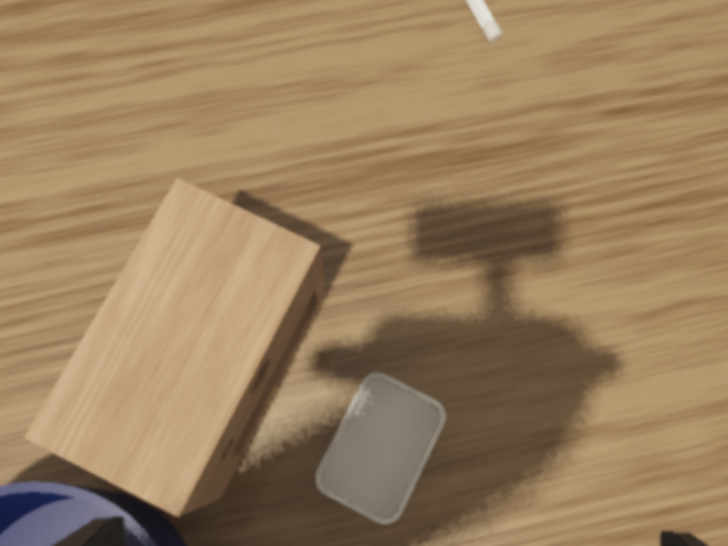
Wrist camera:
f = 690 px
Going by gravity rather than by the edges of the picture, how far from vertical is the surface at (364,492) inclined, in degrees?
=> 89 deg
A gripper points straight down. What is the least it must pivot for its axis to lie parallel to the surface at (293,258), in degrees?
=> 90 deg
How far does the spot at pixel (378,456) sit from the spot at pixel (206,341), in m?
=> 0.127 meters
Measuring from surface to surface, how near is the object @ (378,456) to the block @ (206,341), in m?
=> 0.039 meters
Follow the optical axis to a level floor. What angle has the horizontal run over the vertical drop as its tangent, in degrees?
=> 14 deg
